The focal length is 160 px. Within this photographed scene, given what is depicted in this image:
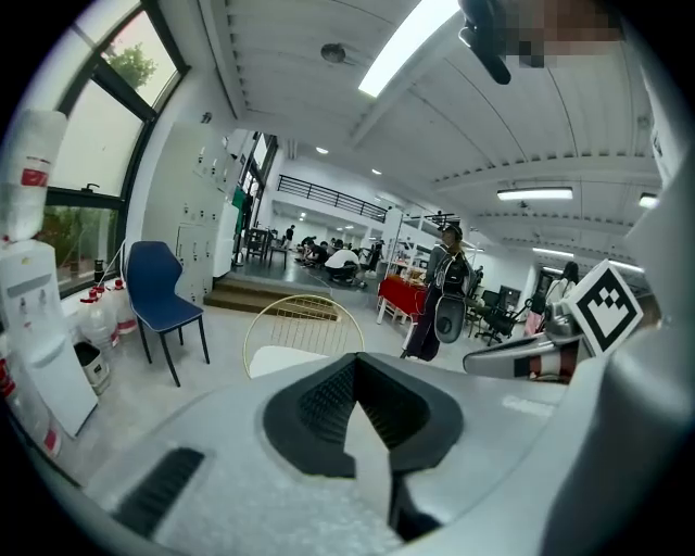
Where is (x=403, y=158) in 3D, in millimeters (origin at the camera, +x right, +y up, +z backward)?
(885, 2051, -2440)

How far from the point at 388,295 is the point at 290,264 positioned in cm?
276.8

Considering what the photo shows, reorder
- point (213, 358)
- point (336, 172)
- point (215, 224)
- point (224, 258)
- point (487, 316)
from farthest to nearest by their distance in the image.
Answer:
point (336, 172), point (487, 316), point (224, 258), point (215, 224), point (213, 358)

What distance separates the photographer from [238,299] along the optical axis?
6.043 feet

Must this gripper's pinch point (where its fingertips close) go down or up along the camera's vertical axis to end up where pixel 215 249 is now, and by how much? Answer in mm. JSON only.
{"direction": "up", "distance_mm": 392}

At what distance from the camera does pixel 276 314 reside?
6.365 ft

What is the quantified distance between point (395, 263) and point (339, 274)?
3.679 ft

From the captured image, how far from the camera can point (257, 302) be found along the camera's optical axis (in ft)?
6.329

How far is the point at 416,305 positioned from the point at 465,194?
2938 millimetres

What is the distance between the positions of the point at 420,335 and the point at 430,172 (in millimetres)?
2848

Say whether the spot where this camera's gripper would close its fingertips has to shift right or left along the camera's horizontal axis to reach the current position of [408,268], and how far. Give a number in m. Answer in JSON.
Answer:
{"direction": "right", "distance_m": 0.889}

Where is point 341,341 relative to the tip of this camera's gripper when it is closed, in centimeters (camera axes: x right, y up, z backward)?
(-13.2, -69.4, -167.1)

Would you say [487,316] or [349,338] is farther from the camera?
[487,316]

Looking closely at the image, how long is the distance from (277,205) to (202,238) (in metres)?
4.315

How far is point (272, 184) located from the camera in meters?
4.840

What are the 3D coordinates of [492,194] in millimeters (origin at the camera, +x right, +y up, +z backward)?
(2792, 1614, -2497)

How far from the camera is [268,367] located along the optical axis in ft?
1.938

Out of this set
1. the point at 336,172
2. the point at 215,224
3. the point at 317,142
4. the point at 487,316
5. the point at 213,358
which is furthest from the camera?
the point at 336,172

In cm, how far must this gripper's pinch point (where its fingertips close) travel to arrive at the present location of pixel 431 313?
181.6

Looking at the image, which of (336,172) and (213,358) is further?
(336,172)

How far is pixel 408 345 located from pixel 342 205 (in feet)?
16.055

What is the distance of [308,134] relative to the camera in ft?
6.871

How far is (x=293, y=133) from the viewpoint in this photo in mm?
2040

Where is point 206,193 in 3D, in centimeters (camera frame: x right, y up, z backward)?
(-142.5, 80.2, -119.8)

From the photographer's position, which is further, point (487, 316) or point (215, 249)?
point (487, 316)

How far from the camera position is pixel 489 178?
73.11 inches

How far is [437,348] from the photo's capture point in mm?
1704
